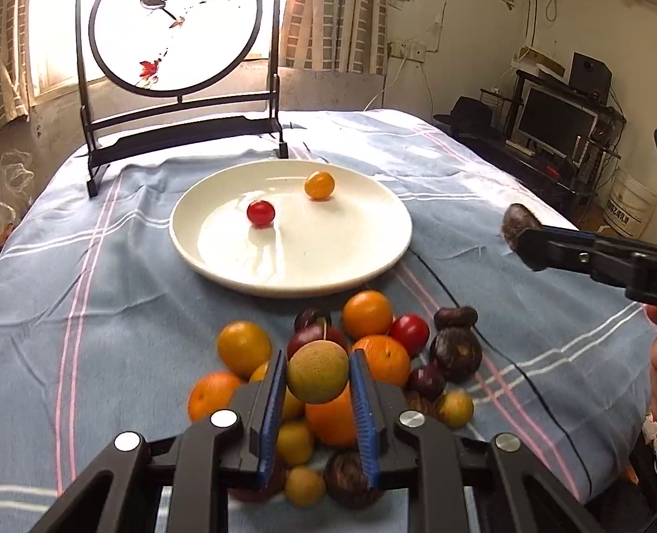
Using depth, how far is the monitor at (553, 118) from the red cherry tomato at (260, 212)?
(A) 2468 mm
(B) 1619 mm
(B) 1619 mm
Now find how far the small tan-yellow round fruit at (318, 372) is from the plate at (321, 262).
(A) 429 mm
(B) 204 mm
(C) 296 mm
(B) 204 mm
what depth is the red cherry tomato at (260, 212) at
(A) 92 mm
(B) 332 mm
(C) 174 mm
(B) 332 mm
